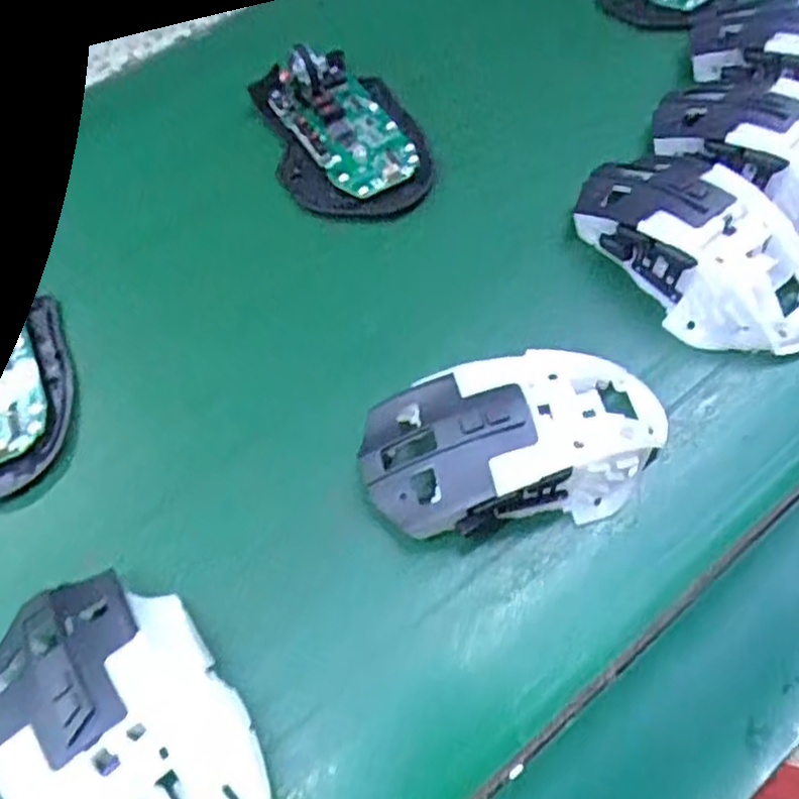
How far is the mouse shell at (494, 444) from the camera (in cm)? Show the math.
Edges: (357, 456), (668, 426)
Physical size ≈ 11.7 cm
Size in the image = √((668 - 357)² + (456 - 426)²) = 312 px
Focal length ≈ 720 px
Distance from the camera = focal length · physical size / size in the image = 720 · 11.7 / 312 = 27.0 cm
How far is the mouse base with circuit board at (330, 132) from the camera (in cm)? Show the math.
Edges: (277, 63), (400, 216)
Physical size ≈ 9.8 cm
Size in the image = √((400 - 277)² + (216 - 63)²) = 196 px
Distance from the camera = focal length · physical size / size in the image = 720 · 9.8 / 196 = 36.0 cm
